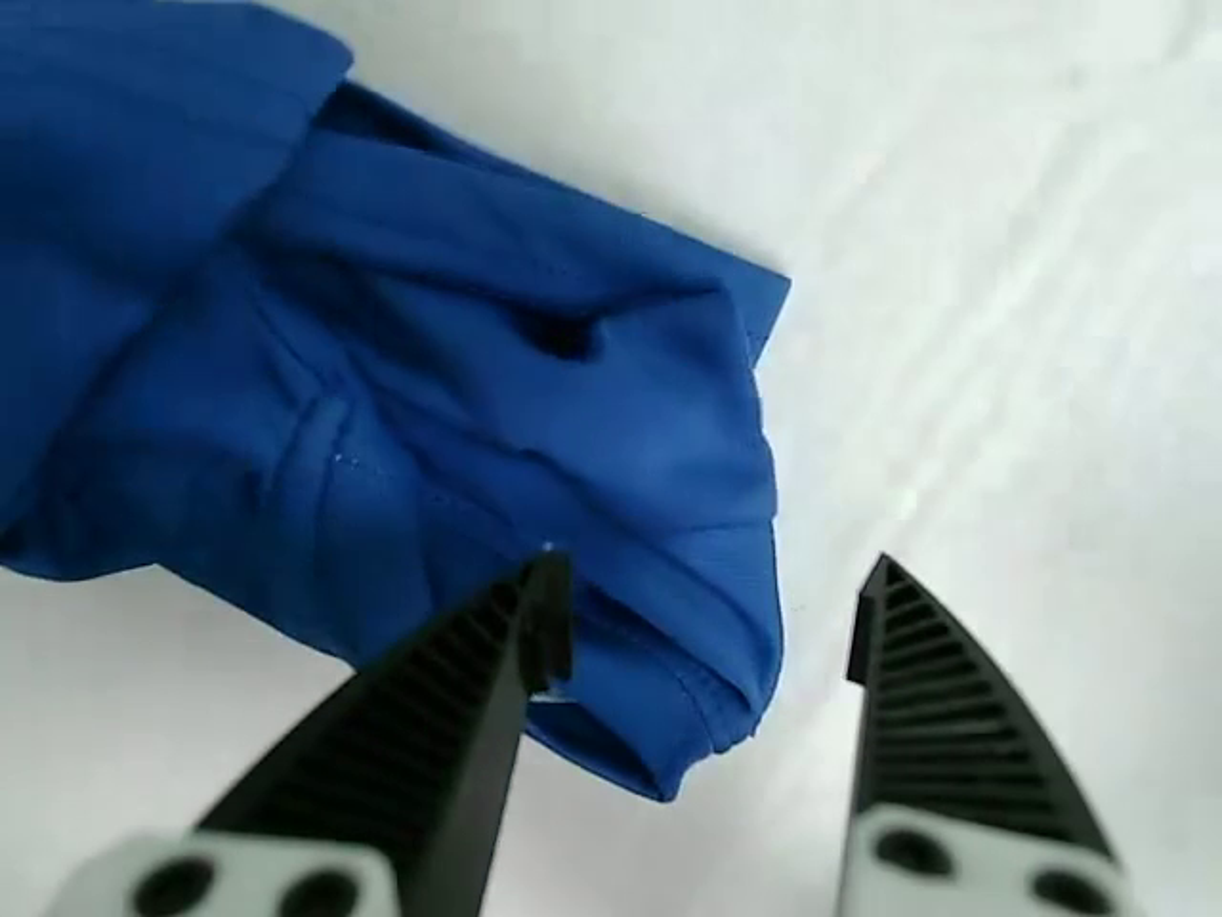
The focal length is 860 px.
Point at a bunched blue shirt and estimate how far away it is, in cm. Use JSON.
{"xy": [442, 383], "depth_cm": 14.8}
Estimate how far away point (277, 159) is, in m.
0.126
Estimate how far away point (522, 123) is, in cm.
15.2
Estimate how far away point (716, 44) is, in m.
0.147
